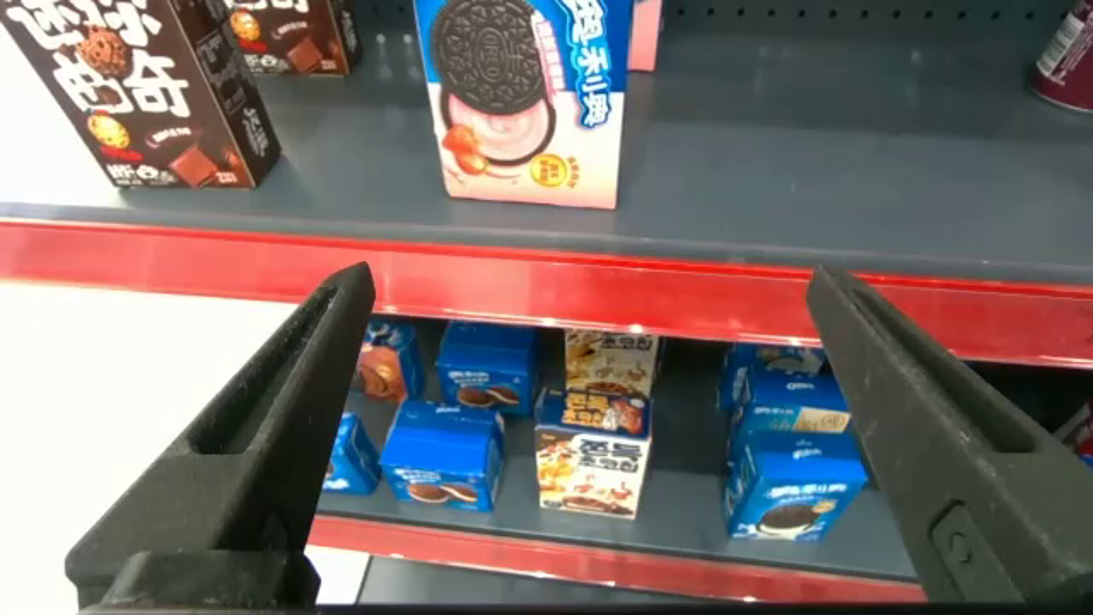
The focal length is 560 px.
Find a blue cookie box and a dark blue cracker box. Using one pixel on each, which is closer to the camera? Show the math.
Blue cookie box: pixel (354, 460), depth ≈ 59.1 cm
Dark blue cracker box: pixel (487, 351), depth ≈ 65.5 cm
Compare the depths: 59.1 < 65.5
Closer to the camera: blue cookie box
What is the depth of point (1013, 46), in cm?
43.5
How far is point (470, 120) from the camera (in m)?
0.285
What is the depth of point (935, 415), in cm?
8.3
